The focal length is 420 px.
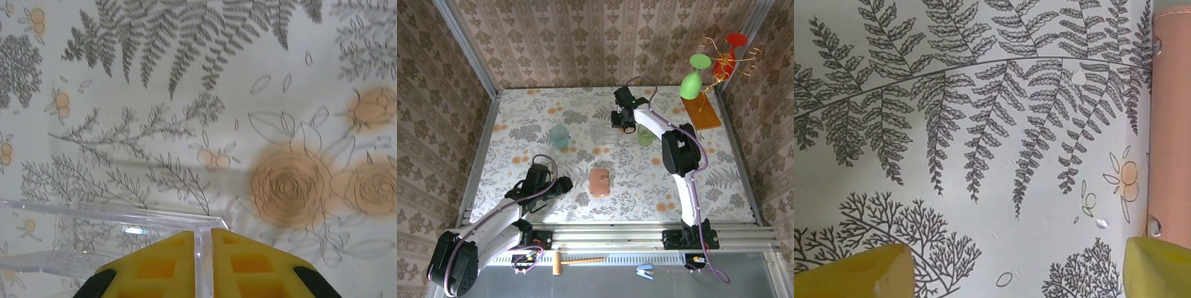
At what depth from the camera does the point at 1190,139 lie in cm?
16.1

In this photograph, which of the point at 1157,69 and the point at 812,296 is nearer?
the point at 812,296

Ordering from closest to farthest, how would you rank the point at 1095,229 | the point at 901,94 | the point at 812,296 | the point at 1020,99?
the point at 812,296, the point at 901,94, the point at 1020,99, the point at 1095,229

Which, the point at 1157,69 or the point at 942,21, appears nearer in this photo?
the point at 942,21

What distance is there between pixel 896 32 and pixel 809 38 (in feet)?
0.074

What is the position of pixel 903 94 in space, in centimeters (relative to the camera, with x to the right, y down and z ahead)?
(-2.5, -1.5, 11.6)

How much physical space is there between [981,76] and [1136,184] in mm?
88

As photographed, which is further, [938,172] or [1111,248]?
[1111,248]

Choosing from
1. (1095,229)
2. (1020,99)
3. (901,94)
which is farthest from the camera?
(1095,229)

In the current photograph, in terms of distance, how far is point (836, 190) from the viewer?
10.8 centimetres

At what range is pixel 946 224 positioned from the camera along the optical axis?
0.127m

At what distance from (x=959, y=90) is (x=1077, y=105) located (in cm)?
5.0

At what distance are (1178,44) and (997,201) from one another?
95mm

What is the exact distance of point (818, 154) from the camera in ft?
0.345

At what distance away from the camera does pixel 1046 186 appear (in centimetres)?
14.8

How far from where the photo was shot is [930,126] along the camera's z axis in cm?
12.1

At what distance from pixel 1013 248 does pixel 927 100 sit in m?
0.058

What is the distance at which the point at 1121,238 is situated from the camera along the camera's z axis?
0.173 meters

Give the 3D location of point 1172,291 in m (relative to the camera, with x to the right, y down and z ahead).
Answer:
(0.029, 0.023, 0.067)

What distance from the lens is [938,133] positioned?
12.3 centimetres

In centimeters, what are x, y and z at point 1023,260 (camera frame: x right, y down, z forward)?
(1.0, 3.8, 14.5)

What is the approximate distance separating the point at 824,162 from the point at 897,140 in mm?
20

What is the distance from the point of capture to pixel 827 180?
0.351 feet
